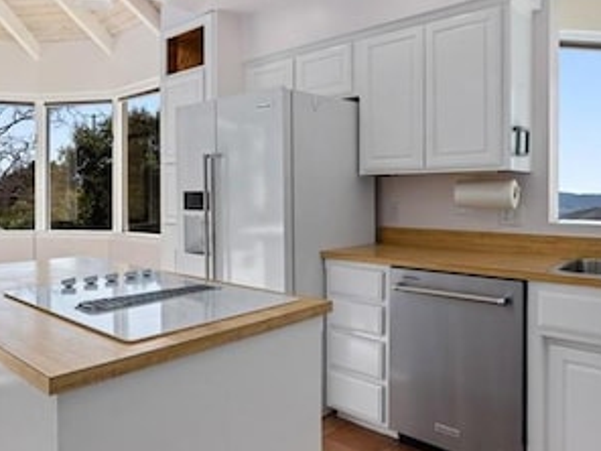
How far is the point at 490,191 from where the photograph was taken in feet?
9.43

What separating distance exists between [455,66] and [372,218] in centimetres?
107

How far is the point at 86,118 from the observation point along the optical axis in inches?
237

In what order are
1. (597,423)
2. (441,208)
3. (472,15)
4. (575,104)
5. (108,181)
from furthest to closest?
1. (108,181)
2. (575,104)
3. (441,208)
4. (472,15)
5. (597,423)

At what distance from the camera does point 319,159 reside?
3.00 metres

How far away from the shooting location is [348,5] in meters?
3.25

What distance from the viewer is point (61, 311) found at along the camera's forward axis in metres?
1.45

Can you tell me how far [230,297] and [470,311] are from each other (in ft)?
4.02

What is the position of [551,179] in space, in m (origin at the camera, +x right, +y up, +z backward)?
(1.32, 0.25, -2.85)

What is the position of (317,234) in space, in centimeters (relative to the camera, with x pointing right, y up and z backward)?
(9, -4, -301)

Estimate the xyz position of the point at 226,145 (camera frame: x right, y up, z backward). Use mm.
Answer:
(-432, 470, -3059)

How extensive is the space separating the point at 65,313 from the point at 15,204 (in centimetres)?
531

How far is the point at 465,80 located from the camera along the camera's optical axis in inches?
109

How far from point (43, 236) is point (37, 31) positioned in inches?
90.7

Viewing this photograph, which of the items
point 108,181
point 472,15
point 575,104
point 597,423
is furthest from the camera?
point 108,181

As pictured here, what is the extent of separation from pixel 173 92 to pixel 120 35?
2.11 metres

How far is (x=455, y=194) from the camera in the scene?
301cm

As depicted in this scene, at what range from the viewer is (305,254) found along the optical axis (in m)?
2.93

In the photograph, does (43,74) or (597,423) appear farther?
(43,74)

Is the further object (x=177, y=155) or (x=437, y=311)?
(x=177, y=155)

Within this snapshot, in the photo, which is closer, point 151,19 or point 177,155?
point 177,155

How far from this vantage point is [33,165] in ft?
20.0

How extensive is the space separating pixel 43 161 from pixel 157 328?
5.54 m
